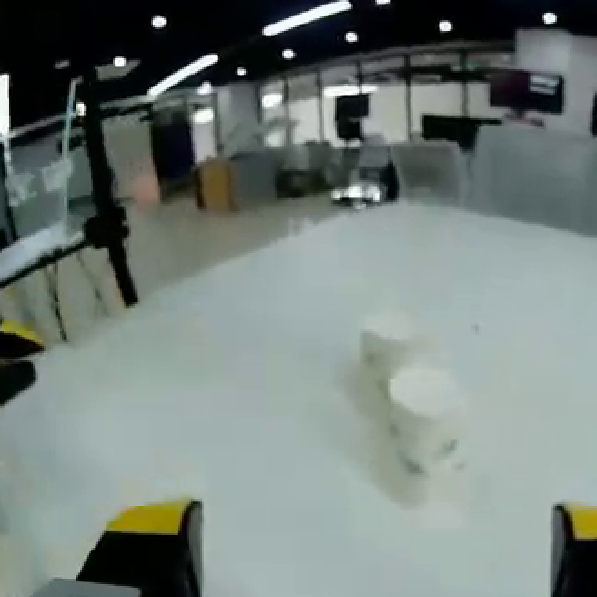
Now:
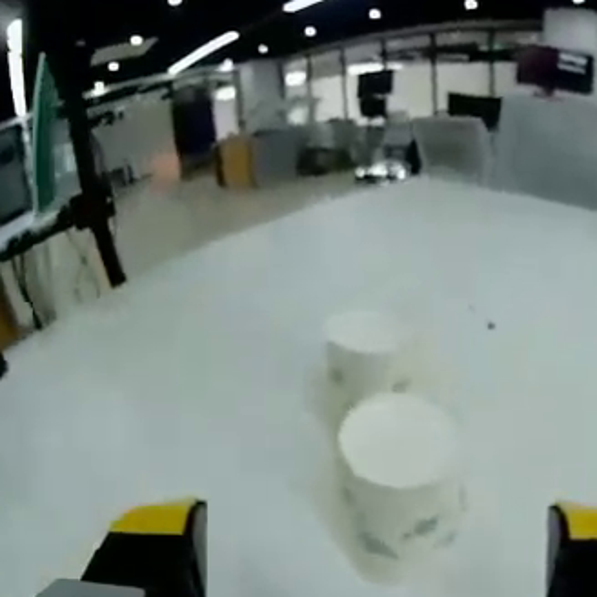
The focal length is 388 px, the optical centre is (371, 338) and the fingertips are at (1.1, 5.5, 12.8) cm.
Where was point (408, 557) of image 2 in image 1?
[436, 476]
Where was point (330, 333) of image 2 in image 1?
[364, 326]
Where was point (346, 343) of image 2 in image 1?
[378, 331]
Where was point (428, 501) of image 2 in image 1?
[451, 427]
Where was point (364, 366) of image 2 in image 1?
[391, 351]
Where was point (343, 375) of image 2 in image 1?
[375, 359]
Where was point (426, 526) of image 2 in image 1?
[449, 449]
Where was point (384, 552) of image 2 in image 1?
[419, 471]
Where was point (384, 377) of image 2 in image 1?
[406, 359]
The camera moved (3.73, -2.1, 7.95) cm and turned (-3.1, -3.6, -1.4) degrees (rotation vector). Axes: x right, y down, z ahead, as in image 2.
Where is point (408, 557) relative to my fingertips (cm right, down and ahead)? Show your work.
Same point in image 1: (436, 476)
Lens distortion: too large to triangulate
Estimated depth ≈ 16.3 cm
Right of the camera ≈ 1.8 cm
Down from the camera ≈ 10.5 cm
From the fingertips = (right, down, depth) - fingertips = (1.8, 10.5, 16.3) - (1.1, 5.5, 12.8) = (0.7, 5.0, 3.5) cm
Is that point where the fingertips would close? no
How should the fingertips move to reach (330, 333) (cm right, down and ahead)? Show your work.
Same point in image 1: (364, 326)
Lens distortion: small
With the camera's turn undone = (364, 326) rotated by (3.1, 3.6, 1.4) degrees = (389, 305)
Shift in x = 389 - 330 = 59 px
Pixels from centre = 389 - 371 = 18 px
Depth = (focal length · move right - pixels from centre · move ahead) / shift = (388 · 3.73 - 18 · 7.95) / 59 = (1447.24 - 143.1) / 59 = 1304.14 / 59 = 22.1 cm
Right of the camera = (x - centre x) · depth / focal length = (330 - 371) · 22.1 / 388 = -2.3 cm
Down from the camera = (y - centre y) · depth / focal length = (333 - 338) · 22.1 / 388 = -0.3 cm
From the fingertips = (right, down, depth) - fingertips = (-2.3, -0.3, 22.1) - (1.1, 5.5, 12.8) = (-3.4, -5.8, 9.3) cm
Is that point where the fingertips would close? no
